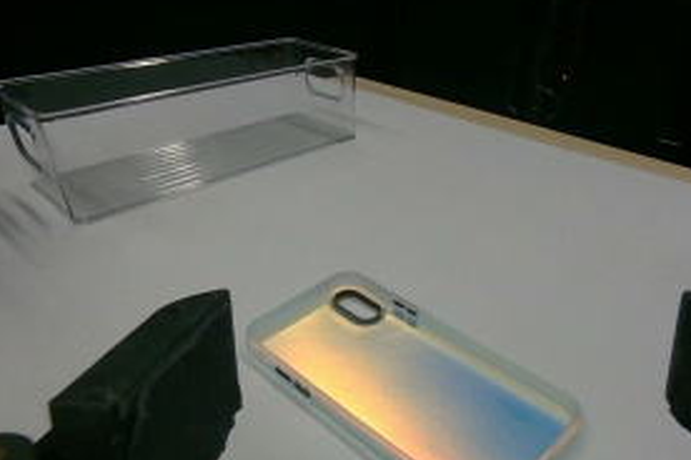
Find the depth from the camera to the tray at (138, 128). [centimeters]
Approx. 36.0 centimeters.
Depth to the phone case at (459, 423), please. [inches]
Approx. 8.9 inches.
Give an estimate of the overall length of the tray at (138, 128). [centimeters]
Approx. 25.4 centimeters.
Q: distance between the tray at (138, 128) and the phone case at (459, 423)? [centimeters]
Approx. 28.9 centimeters.
